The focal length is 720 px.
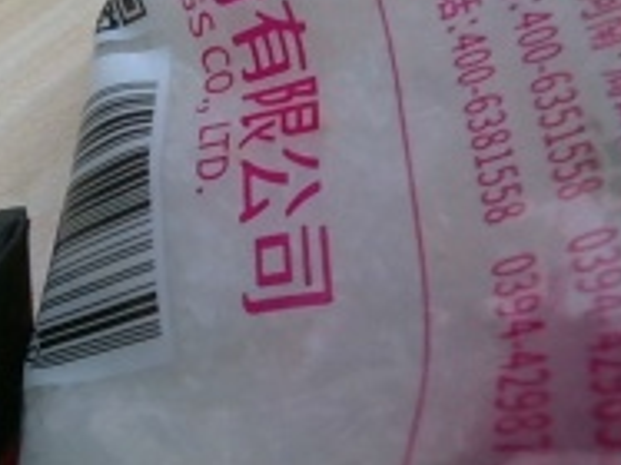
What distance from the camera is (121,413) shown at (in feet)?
0.237

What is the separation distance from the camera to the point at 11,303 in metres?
0.082

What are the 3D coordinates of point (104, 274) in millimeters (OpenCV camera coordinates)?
(-24, 5, 81)

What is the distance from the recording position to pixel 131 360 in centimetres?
7.4

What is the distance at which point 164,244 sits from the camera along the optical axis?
0.078 metres

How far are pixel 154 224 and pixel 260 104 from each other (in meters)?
0.019

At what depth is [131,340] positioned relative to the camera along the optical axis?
0.246ft

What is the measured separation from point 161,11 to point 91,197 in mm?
27

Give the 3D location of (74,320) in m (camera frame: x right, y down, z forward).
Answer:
(-0.027, 0.010, 0.080)

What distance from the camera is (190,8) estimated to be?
0.302 feet

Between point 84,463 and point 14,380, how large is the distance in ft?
0.058

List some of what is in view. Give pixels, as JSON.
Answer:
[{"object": "bag", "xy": [493, 283]}]

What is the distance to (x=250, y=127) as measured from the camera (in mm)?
85

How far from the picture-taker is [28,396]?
3.08 inches
